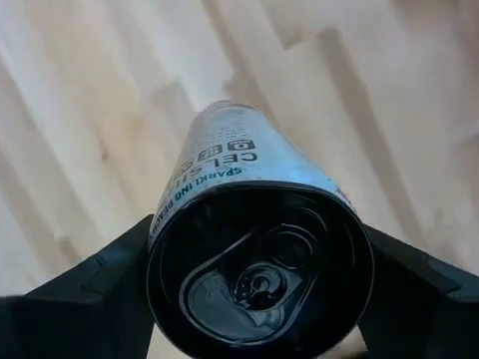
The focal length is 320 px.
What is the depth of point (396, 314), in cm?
7.2
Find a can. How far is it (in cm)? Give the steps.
Location: (261, 262)
Edge pixels: (151, 229), (363, 229)
Apparent size = 363 − 151 = 212 px
Real size ≈ 5.0 cm
Distance = focal length × real size ÷ apparent size = 320 × 5.0 ÷ 212 = 7.5 cm
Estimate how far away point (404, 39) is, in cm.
24.9
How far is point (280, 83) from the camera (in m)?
0.263
